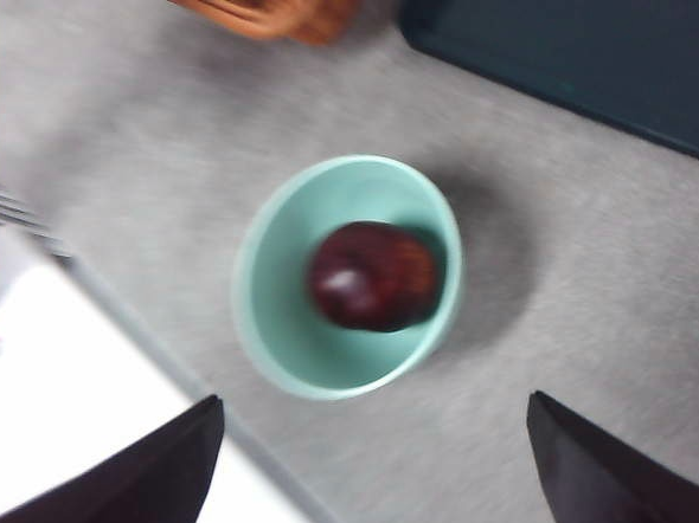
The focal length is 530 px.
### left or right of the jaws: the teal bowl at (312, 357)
Left.

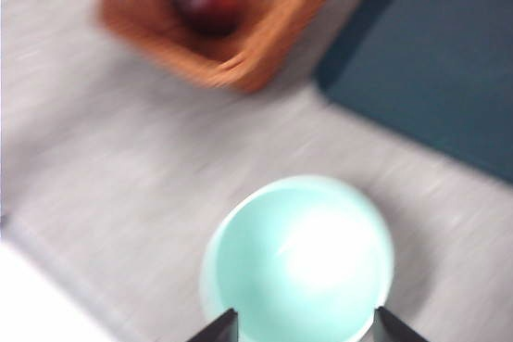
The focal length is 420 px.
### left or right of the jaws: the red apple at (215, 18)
Left.

